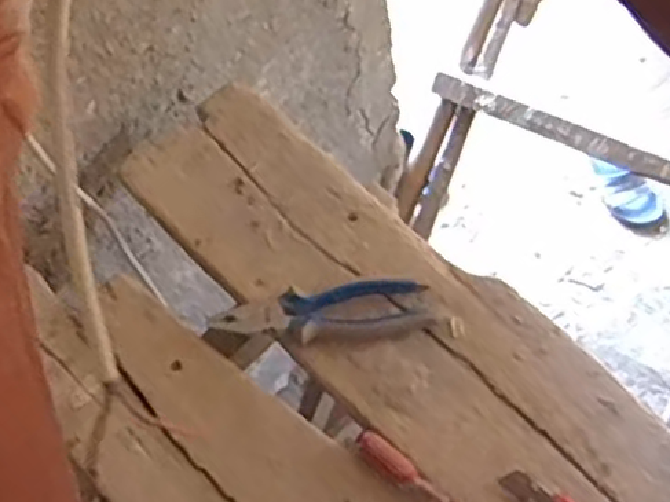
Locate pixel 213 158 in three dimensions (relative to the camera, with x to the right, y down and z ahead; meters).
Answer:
(-0.119, -0.093, 0.881)

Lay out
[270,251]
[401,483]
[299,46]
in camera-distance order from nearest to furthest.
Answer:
[401,483] → [270,251] → [299,46]

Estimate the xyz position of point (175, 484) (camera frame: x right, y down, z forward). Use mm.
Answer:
(-127, 187, 745)

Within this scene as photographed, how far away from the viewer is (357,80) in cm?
146.5

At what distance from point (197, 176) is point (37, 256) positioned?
0.208 metres

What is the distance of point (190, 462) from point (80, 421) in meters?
0.104

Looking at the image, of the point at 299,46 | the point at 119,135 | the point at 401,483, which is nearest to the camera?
the point at 401,483

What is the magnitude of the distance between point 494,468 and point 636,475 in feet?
0.368

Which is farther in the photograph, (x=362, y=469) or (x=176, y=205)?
(x=176, y=205)

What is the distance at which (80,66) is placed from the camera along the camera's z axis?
0.861 metres

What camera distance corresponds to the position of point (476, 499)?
707mm

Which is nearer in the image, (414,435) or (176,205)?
(414,435)

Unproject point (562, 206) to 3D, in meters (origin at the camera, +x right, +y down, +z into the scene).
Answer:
(0.534, -0.104, 2.032)

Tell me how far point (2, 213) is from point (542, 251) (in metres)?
1.840

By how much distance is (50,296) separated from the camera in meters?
0.858

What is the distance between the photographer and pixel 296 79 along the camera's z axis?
1287 mm

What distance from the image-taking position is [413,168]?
189.2cm

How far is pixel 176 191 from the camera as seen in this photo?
0.861 metres

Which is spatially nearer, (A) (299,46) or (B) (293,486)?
(B) (293,486)

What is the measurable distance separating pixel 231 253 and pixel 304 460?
20.3 cm

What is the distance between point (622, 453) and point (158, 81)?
2.016ft

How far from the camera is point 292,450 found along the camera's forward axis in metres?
0.743

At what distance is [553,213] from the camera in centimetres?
203.1
